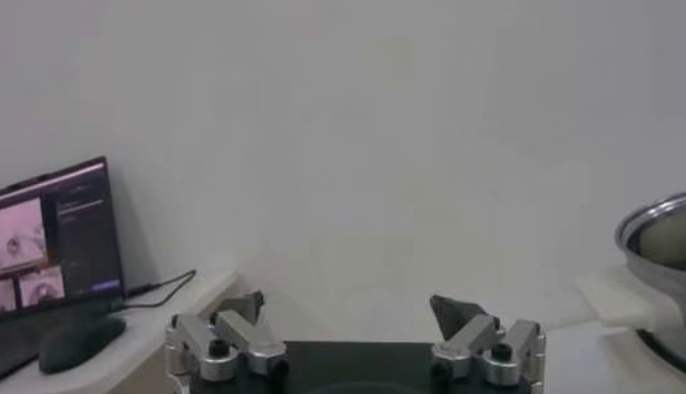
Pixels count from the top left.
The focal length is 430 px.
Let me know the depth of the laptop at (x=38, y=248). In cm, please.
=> Roughly 73.0 centimetres.
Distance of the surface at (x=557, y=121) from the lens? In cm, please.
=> Maybe 61.4 centimetres.
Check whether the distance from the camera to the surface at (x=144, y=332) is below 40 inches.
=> yes
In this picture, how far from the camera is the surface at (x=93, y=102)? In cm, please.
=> The surface at (x=93, y=102) sits about 73.2 centimetres away.
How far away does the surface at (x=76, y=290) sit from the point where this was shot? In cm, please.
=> Around 70.8 centimetres.
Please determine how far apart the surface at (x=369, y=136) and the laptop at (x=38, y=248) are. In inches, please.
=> It's about 23.8 inches.
